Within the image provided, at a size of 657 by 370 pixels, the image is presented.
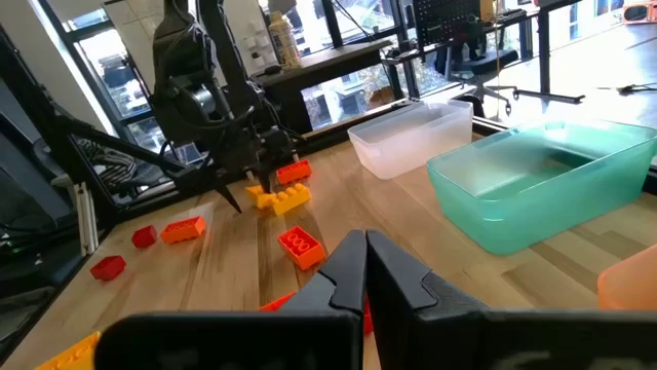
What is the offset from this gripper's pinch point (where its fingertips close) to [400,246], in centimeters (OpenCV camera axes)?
(6.3, 4.9, 26.6)

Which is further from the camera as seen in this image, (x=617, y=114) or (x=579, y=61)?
(x=579, y=61)

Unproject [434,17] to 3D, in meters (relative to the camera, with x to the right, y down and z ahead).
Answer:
(0.684, -1.158, 2.283)

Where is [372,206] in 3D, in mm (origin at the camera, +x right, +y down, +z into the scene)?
(52, 29, 471)

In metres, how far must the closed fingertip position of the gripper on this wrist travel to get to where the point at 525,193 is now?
0.229

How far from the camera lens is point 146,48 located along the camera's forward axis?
8.249 ft

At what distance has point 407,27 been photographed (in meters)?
3.541

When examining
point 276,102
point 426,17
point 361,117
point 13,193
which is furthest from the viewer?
point 426,17

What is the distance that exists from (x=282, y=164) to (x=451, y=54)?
9.824 ft

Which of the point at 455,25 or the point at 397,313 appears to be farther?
the point at 455,25

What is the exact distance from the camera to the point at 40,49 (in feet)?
9.065

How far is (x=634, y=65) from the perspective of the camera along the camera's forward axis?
3112 millimetres

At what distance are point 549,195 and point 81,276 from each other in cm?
66.6

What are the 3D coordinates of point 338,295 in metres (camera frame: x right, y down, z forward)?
(0.001, 0.021, 0.064)

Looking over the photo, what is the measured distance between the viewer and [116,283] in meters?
0.486

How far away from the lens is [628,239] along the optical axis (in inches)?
11.37

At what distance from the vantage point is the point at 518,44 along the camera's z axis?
11.295 feet

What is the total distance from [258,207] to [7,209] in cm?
186.0

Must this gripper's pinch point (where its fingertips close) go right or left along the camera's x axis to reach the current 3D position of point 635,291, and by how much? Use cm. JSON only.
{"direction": "right", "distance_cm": 15.4}

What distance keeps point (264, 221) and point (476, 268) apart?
0.326 meters

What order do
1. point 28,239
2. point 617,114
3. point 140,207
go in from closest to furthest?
point 140,207 < point 28,239 < point 617,114

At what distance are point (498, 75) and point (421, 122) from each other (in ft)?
10.200

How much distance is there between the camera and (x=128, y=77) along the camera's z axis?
124.05 inches

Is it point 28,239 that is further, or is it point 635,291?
point 28,239

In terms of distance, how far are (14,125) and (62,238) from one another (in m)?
1.457

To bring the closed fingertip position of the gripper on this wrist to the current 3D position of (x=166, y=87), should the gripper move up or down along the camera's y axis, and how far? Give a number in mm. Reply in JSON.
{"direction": "up", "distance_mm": 138}

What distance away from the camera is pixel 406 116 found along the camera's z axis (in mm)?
631
